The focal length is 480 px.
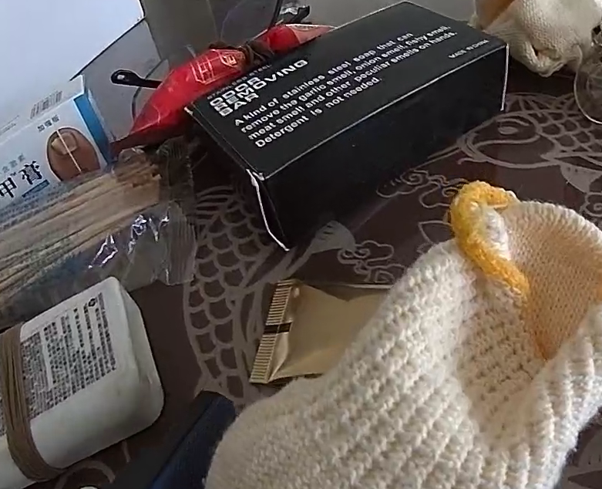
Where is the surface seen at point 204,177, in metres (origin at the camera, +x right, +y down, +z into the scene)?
(-0.039, -0.026, 0.187)

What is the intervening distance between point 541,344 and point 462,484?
32 millimetres

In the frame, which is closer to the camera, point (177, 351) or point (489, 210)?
point (489, 210)

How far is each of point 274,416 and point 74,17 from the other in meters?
0.32

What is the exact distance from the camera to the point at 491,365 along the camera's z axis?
7.2cm

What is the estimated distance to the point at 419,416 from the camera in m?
0.07

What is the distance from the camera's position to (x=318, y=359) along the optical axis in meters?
0.13

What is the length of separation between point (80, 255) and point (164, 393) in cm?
6.4

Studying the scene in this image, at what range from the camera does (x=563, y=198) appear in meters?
0.14

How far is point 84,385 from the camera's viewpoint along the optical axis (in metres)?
0.12

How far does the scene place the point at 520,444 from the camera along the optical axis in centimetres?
6.1

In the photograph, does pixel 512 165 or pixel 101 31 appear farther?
pixel 101 31

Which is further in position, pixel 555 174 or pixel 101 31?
pixel 101 31

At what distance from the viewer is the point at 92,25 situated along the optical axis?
0.975ft

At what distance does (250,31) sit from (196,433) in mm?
240

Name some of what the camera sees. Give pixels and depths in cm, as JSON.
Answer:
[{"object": "red pouch", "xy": [191, 86], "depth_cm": 17.7}, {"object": "black soap box", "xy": [345, 101], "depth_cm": 14.1}, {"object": "yellow cuff", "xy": [490, 251], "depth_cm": 8.2}, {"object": "gold sachet", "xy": [314, 333], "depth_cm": 13.1}]

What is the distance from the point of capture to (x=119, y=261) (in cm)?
17.0

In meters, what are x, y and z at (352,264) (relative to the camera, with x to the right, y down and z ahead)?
(0.016, 0.006, 0.144)
